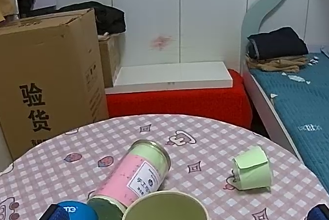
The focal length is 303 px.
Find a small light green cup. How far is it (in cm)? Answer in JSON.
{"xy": [253, 168], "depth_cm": 41.5}
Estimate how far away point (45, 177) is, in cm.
47.7
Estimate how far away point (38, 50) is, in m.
1.038
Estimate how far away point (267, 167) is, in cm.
41.5
